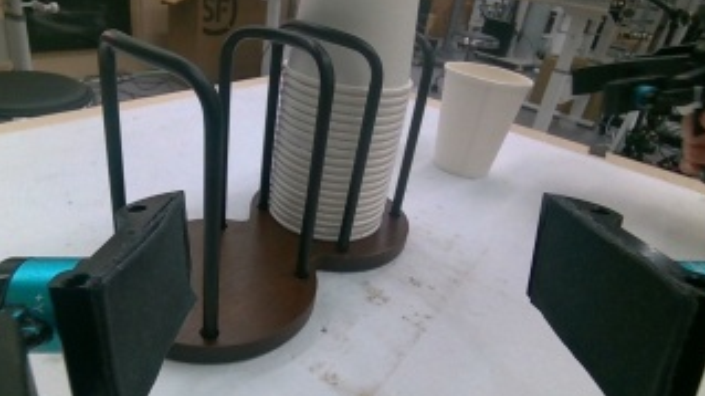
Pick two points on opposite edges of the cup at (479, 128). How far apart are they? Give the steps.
Actual span ≈ 11.4 cm
Edge pixels: (471, 178), (490, 66)
Span in the image = √((490 - 471)² + (178 - 66)²) = 114 px
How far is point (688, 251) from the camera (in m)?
0.382
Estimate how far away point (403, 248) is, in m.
0.311
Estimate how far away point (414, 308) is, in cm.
26.4
